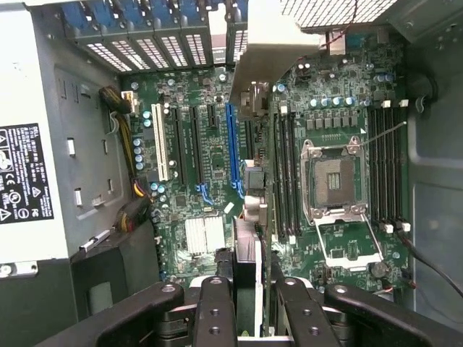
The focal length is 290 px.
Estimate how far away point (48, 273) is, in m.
0.20
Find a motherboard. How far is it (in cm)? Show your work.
Position in the image: (336, 104)
Edge pixels: (136, 171), (407, 161)
Size in pixels = √((407 − 136)² + (171 − 161)²) = 271 px
Actual size ≈ 32.0 cm
Depth = focal length × actual size ÷ size in pixels = 290 × 32.0 ÷ 271 = 34.2 cm
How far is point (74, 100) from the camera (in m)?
0.22
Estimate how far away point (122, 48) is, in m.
0.24
